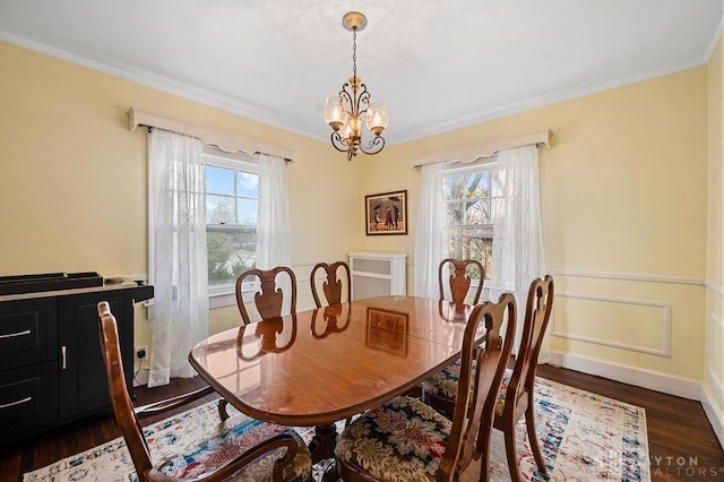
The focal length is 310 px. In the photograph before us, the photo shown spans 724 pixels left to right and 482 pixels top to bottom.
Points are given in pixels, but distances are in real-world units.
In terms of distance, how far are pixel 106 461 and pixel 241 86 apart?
9.22 feet

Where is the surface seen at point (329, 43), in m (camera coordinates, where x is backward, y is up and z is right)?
(-2.12, 1.36, -0.22)

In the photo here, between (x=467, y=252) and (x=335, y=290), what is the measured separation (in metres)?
1.78

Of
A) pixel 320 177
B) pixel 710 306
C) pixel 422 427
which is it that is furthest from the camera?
pixel 320 177

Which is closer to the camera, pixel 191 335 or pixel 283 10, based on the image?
pixel 283 10

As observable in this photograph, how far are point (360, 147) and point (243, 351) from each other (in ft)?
4.62

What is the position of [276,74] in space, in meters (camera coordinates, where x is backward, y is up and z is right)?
(-2.54, 1.37, -0.70)

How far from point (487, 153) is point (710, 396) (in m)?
2.52

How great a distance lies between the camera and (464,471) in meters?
1.08

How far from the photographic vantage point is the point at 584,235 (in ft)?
9.15

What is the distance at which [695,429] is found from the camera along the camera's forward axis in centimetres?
195

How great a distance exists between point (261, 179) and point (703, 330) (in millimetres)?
4004

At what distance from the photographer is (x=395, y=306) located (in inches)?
88.8

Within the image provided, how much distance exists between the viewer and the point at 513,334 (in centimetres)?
103

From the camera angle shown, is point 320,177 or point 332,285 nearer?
point 332,285

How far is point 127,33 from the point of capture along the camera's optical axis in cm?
205

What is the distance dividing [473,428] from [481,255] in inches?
102

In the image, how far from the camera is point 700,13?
6.07ft

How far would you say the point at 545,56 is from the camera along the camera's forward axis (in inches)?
90.0

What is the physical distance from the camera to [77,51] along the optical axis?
7.30 feet

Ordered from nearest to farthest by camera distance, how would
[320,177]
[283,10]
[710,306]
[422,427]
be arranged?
[422,427] → [283,10] → [710,306] → [320,177]

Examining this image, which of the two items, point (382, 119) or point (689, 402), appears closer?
point (382, 119)

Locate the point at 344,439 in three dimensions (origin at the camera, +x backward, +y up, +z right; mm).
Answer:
(-1215, -782, -69)
